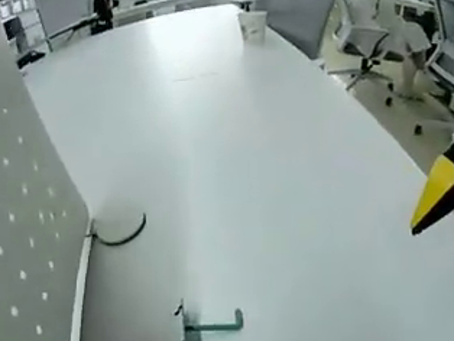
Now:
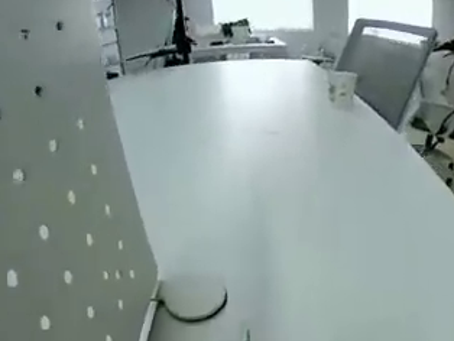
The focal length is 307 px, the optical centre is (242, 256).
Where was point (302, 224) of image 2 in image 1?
[210, 150]
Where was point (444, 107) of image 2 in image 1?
[376, 31]
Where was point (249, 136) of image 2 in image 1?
[165, 85]
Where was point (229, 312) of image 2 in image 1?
[149, 232]
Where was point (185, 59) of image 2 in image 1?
[109, 24]
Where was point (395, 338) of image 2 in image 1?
[295, 229]
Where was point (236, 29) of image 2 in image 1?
out of view
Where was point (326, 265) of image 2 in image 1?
[230, 179]
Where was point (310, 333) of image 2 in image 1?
[216, 235]
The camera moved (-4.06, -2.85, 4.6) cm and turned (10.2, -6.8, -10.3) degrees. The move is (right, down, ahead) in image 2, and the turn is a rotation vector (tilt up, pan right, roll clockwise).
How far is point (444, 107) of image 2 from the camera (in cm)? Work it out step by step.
Match in image 1: (376, 31)
Lens distortion: too large to triangulate
Depth ≈ 146.5 cm
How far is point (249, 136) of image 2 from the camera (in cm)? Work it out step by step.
Match in image 1: (165, 85)
Lens distortion: too large to triangulate
Depth ≈ 49.1 cm
